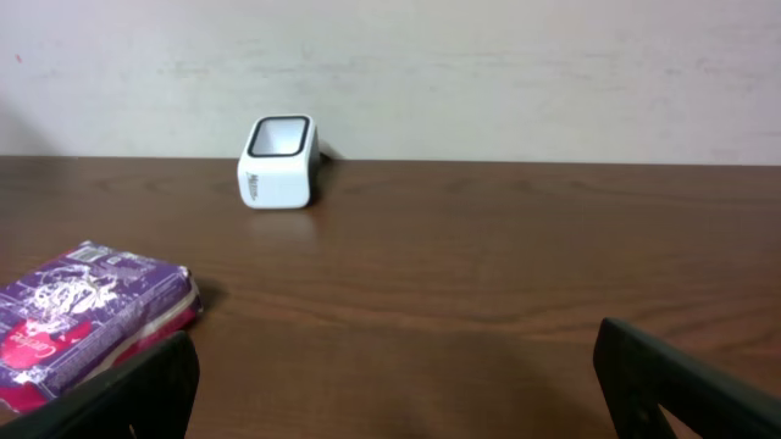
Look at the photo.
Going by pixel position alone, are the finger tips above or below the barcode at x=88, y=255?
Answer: The finger tips appear below the barcode at x=88, y=255 in the picture.
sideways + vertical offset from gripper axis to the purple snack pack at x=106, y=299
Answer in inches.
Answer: Move 7.9in left and 3.9in down.
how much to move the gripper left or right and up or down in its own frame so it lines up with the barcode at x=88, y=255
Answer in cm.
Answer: Move the gripper 25.4cm left and 9.6cm down.
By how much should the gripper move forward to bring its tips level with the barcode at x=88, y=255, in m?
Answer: That'd be 0.215m.
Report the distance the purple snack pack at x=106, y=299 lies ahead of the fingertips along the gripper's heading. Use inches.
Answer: 6.2in forward.
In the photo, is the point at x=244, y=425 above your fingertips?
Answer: No.
